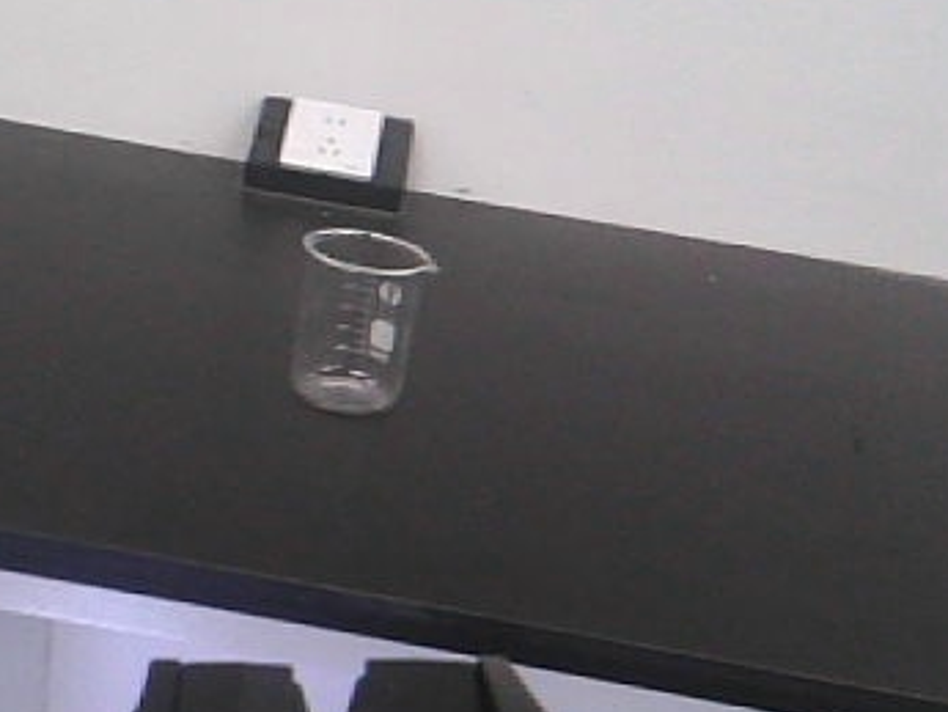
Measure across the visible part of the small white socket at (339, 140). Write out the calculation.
Actual size ~ 8.6 cm
Opposite edges: (285, 131), (377, 147)
Size in the image = sqrt((377 - 285)**2 + (147 - 131)**2) = 93 px
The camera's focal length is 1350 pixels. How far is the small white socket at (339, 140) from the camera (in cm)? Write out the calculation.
Distance from the camera = focal length * actual size / size in the image = 1350 * 8.6 / 93 = 124.8 cm
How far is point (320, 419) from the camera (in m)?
0.813
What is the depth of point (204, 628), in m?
0.657
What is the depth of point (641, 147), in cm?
127.2
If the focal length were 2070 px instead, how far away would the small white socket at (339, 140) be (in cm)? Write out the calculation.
Distance from the camera = focal length * actual size / size in the image = 2070 * 8.6 / 93 = 191.4 cm
